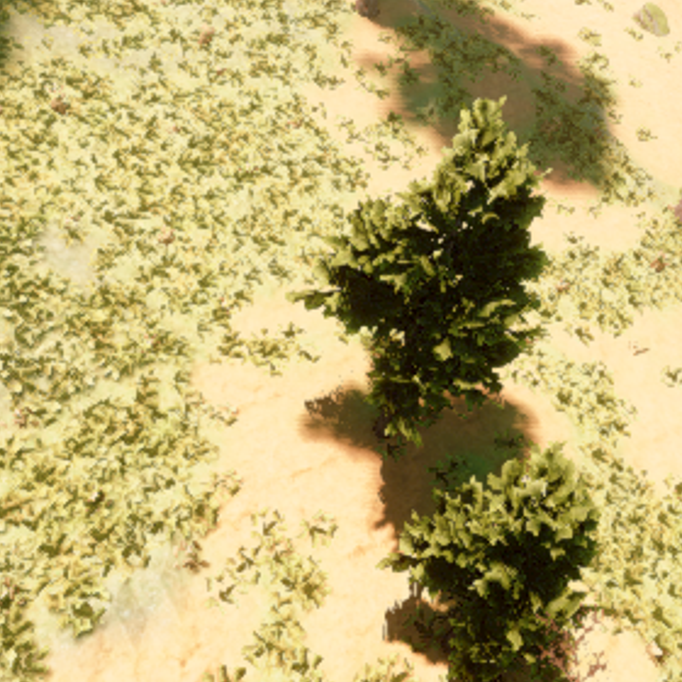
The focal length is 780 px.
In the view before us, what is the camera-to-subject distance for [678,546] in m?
18.4

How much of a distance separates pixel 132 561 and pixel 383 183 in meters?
13.0

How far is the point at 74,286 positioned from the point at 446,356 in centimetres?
958

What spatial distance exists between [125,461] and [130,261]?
5201 millimetres

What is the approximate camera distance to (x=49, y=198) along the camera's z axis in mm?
19453

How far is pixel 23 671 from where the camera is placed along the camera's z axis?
14.3m

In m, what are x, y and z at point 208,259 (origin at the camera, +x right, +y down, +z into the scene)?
(-3.40, -2.26, 20.63)

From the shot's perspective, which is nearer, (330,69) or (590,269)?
(590,269)

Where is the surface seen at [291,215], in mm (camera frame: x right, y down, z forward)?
(-1365, -3665, 22002)

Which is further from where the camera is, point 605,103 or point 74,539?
point 605,103

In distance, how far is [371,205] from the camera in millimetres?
13983

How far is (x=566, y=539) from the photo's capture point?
11.8 meters

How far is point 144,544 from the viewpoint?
15881 millimetres

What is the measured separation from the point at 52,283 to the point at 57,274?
0.98 ft

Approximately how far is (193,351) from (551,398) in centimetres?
902

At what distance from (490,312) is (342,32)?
55.4 feet

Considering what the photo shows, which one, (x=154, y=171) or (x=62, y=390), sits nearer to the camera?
(x=62, y=390)

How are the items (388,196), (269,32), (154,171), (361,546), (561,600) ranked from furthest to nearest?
(269,32) > (388,196) > (154,171) > (361,546) > (561,600)

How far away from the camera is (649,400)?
21037 mm

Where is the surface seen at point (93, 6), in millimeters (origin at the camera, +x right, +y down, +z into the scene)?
(-7445, -10193, 22904)

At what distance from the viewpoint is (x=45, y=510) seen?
15954 millimetres

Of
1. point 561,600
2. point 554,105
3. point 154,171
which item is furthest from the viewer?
point 554,105

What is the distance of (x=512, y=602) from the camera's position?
12.5 meters
